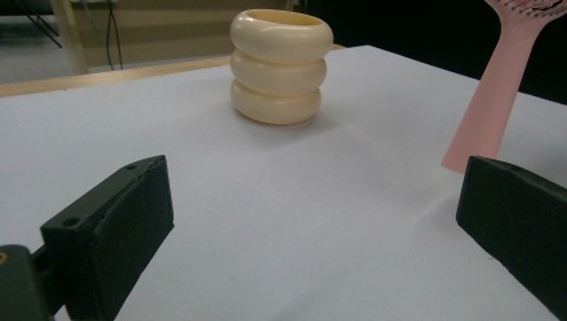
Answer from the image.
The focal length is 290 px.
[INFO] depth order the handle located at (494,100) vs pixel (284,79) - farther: pixel (284,79)
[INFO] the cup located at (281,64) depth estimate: 11 inches
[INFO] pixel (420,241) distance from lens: 8 inches
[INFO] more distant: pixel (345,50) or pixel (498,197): pixel (345,50)
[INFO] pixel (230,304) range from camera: 6 inches
